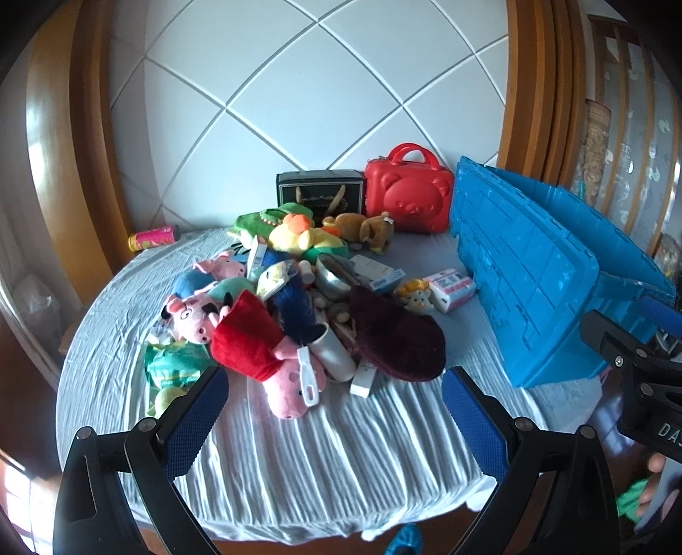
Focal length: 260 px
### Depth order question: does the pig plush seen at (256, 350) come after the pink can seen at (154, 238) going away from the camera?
No

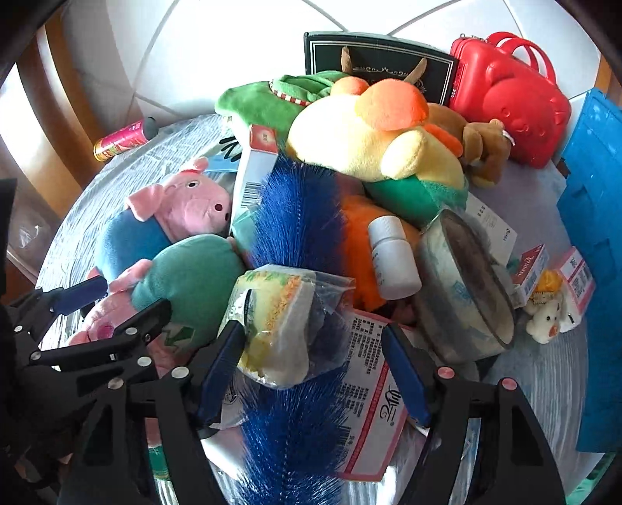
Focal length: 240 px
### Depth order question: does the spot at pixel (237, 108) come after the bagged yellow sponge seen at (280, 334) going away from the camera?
Yes

